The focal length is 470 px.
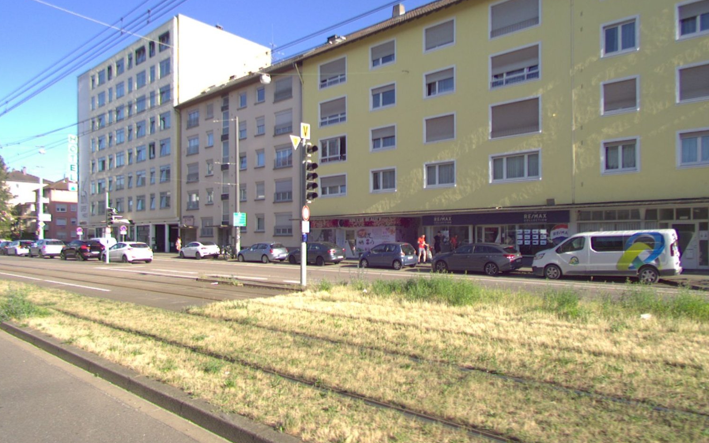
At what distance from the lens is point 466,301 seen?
9205 mm

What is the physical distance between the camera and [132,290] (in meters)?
14.1

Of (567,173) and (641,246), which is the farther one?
(567,173)

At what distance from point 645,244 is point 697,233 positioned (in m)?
5.02

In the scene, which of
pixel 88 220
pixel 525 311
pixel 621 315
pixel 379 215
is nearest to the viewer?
pixel 621 315

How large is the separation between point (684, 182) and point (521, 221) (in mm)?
7354

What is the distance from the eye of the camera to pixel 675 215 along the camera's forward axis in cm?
2146

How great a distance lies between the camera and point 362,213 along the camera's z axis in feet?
108

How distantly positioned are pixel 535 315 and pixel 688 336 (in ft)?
7.77

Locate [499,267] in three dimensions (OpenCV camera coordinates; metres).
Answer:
(6.64, 2.07, 21.61)

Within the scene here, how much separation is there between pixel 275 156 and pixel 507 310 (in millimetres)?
32631

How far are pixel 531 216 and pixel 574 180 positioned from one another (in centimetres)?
275

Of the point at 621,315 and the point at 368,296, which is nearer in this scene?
the point at 621,315

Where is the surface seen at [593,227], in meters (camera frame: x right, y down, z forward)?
(11.94, 0.28, 23.64)

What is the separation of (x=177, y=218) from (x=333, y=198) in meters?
22.3

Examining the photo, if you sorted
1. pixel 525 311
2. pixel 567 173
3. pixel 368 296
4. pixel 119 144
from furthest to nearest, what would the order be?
pixel 119 144 → pixel 567 173 → pixel 368 296 → pixel 525 311

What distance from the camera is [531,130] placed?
25591 mm

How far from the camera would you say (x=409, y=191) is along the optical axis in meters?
30.5

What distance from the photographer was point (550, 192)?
81.1ft

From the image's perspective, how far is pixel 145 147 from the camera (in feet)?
176

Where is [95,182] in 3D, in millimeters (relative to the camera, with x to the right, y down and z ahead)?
(-35026, -5053, 63205)

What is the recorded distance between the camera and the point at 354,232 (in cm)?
3390

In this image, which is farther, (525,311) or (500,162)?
(500,162)
